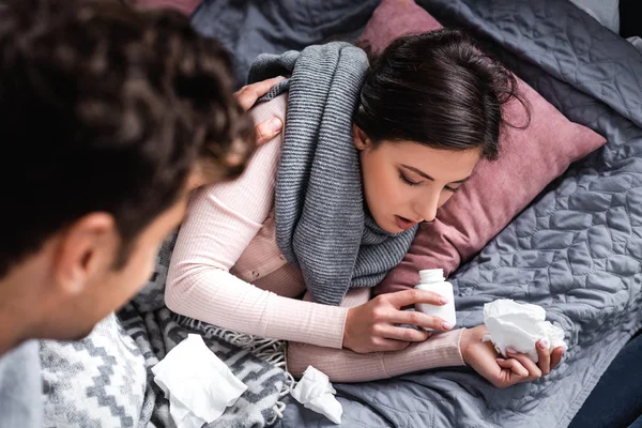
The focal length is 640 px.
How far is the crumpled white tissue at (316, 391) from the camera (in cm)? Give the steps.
Opposite edges: (290, 391), (340, 423)
Actual size ≈ 11.5 cm
Size in pixels = sqrt((340 - 290)^2 + (423 - 391)^2) = 59 px
Depth = focal length * actual size / size in pixels = 640 * 11.5 / 59 = 124.7 cm
